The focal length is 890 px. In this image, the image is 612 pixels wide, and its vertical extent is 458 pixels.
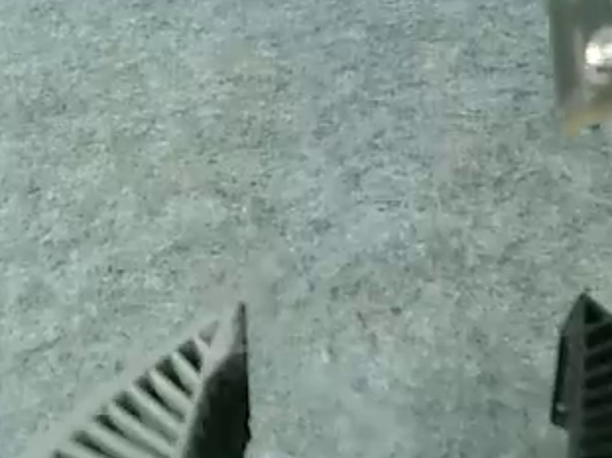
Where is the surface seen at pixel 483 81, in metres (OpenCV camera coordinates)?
(0.052, -0.043, 0.256)

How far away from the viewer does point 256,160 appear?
0.259 m

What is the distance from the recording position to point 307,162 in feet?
0.833

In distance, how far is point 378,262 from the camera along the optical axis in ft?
0.748

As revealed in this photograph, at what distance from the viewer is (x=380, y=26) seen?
0.281 m

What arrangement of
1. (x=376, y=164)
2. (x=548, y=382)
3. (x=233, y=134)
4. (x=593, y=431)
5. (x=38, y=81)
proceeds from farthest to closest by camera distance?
(x=38, y=81) > (x=233, y=134) > (x=376, y=164) > (x=548, y=382) > (x=593, y=431)

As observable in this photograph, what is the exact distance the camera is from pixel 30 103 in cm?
30.1

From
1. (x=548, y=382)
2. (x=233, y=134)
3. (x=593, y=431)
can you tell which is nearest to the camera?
(x=593, y=431)

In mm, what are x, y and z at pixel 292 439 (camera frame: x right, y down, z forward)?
(-3, 48, 206)

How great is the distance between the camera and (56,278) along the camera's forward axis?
251 mm

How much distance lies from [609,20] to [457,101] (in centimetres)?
15.8

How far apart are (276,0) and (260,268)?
11.0 centimetres

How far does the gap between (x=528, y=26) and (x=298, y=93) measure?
0.073 m

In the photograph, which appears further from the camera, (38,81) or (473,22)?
(38,81)

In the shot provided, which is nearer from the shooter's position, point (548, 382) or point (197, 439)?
point (197, 439)

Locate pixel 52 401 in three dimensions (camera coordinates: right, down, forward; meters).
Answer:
(-0.063, 0.043, 0.227)

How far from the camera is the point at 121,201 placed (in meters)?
0.263

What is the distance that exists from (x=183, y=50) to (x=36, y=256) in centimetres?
8.6

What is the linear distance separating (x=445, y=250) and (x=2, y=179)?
0.470ft

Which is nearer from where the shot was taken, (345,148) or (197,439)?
(197,439)

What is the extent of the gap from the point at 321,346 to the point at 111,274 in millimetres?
66

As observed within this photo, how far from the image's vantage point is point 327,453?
7.94 inches

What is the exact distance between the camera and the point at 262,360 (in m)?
0.219
